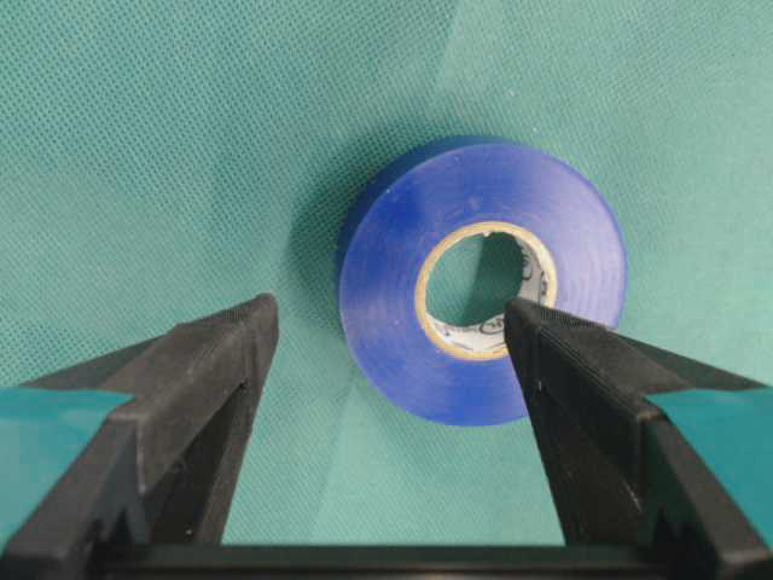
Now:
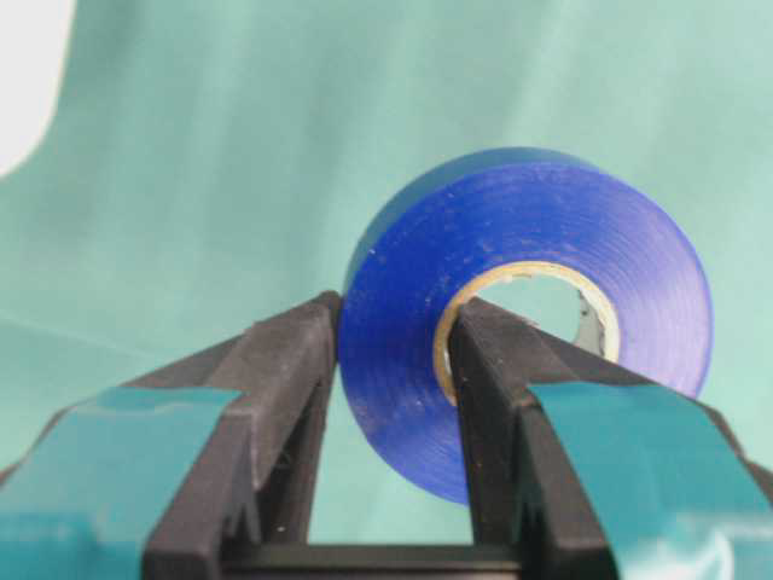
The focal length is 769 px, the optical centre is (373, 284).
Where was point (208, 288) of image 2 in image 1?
[82, 217]
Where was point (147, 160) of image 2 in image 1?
out of view
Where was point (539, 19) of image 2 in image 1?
out of view
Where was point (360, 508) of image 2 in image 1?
[317, 483]
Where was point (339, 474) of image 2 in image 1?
[285, 443]
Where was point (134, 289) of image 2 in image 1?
out of view
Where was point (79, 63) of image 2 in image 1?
out of view
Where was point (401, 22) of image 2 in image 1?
out of view
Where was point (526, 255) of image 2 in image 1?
moved
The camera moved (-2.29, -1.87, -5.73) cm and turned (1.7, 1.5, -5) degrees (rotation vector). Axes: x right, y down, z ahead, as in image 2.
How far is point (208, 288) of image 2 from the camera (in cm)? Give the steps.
In image 1: (82, 217)
Lens distortion: small
Corrected for the turn = (82, 217) rotated by (-1.7, -1.5, 5) degrees = (66, 213)
Shift in x = 66 - 208 = -142 px
Pixels from centre = 66 - 373 = -307 px
Depth = (focal length * move right - pixels from centre * move ahead) / shift = (769 * (-2.29) - (-307) * (-5.73)) / (-142) = (-1761.01 - 1759.11) / (-142) = -3520.12 / (-142) = 24.8 cm
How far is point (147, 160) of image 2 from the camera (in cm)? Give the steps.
In image 1: out of view, so can't triangulate
Depth by eye ≈ 23.1 cm
